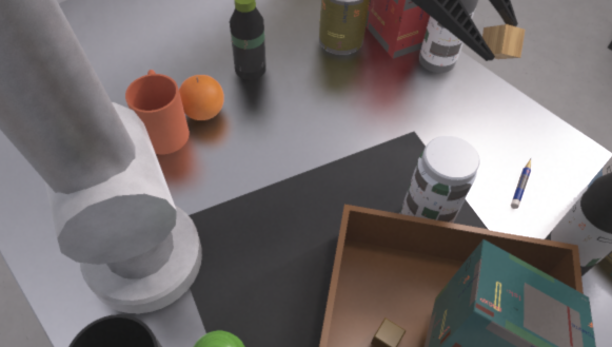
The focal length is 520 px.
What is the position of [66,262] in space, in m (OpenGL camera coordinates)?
(-0.300, -0.111, -0.637)

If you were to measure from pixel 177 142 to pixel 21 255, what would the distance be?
0.813 feet

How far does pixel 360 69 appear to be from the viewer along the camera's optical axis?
84.7 cm

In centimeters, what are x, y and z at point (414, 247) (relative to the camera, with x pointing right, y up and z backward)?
(13.3, -9.1, -64.6)

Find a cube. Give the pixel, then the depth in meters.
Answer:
(388, 336), 0.567 meters

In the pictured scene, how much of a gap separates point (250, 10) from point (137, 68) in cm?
22.7

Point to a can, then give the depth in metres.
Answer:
(343, 12), 0.792 metres

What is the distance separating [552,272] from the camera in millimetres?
625

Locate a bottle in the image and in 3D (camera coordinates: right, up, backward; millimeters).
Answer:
(248, 37), at (-85, 197, -759)

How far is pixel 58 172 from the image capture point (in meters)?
0.413

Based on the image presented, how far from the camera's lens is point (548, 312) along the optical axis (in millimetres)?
476

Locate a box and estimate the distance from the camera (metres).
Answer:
(512, 330), 0.438 metres

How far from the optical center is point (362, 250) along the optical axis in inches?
25.83

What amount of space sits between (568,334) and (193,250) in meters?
0.396

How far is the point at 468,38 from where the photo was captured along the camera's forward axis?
1.914 ft

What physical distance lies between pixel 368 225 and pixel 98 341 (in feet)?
1.058

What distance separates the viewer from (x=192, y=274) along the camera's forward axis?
0.611 m

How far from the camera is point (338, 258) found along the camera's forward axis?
569mm
